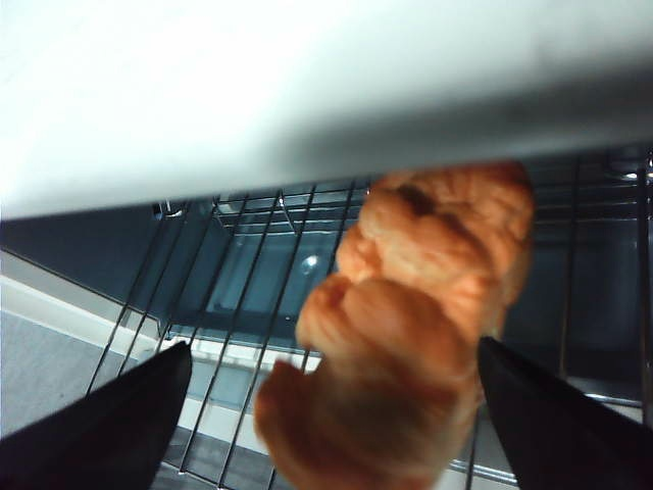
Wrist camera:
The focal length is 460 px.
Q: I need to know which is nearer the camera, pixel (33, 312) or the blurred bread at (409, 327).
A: blurred bread at (409, 327)
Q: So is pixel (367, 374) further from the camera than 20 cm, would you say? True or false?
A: false
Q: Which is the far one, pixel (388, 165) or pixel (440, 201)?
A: pixel (440, 201)
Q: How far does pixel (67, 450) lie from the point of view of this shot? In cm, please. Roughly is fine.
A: 7
